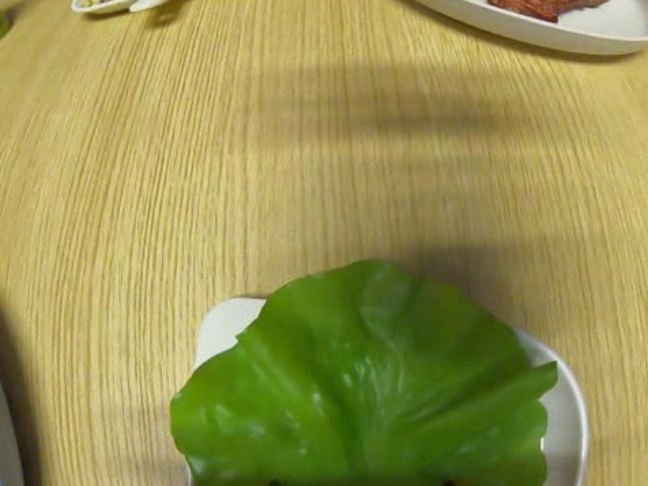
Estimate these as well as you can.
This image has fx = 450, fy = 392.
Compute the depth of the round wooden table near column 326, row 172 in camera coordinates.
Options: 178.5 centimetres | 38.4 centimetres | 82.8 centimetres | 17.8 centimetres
17.8 centimetres
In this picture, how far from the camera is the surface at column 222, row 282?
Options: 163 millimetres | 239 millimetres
163 millimetres
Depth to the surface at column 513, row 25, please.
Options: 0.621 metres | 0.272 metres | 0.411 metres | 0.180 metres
0.180 metres
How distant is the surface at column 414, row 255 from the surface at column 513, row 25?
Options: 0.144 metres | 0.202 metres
0.144 metres
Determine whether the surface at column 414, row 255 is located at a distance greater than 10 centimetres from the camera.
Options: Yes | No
Yes
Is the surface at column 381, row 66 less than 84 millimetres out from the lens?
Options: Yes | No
No
